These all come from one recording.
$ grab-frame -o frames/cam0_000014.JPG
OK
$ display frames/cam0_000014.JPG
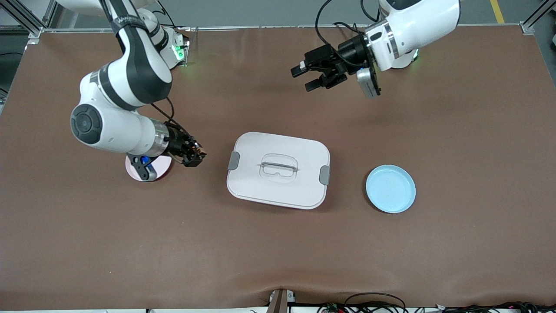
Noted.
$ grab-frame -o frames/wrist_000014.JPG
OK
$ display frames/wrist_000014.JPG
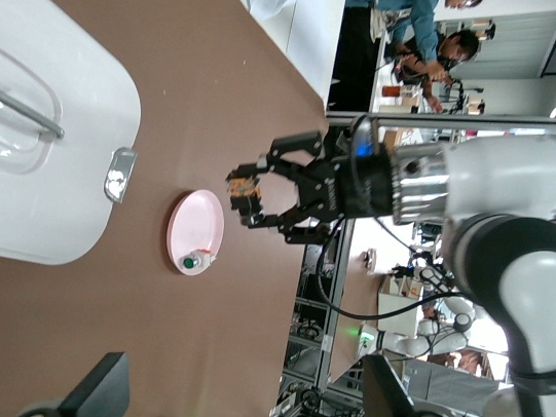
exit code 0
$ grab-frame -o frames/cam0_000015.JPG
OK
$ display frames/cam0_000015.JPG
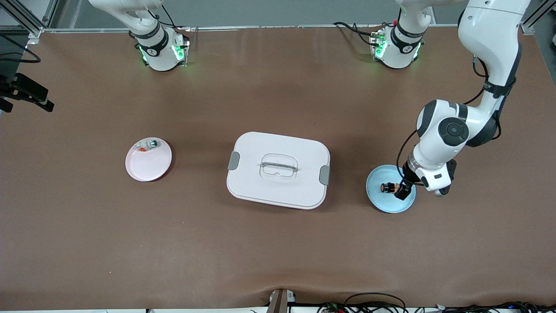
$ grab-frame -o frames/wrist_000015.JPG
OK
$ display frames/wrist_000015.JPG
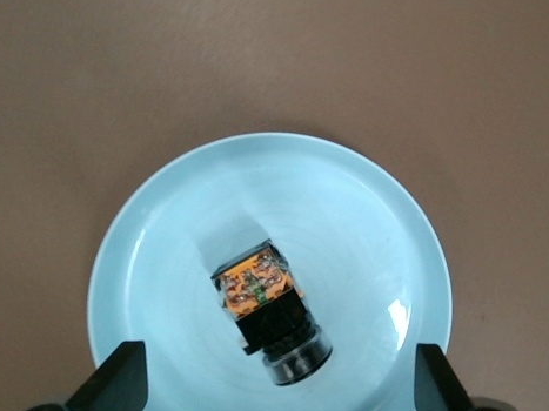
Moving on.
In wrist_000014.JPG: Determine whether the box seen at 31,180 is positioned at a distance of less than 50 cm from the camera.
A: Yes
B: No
A

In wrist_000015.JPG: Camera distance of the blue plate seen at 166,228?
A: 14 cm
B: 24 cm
B

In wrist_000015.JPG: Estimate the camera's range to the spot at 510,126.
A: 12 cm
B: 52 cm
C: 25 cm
C

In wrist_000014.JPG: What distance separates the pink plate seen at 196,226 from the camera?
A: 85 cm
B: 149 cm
A

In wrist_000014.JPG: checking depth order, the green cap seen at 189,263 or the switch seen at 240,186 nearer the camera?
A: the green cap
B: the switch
B

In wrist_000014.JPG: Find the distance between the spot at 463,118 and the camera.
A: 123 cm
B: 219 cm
A

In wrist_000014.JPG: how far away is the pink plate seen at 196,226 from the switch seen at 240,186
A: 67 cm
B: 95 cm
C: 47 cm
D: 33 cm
D

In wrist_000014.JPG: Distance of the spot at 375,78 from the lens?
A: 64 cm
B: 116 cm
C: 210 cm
C

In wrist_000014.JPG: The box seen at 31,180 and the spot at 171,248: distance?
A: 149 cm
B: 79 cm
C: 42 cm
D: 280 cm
C

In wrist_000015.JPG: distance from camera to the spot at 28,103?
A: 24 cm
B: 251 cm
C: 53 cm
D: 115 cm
A

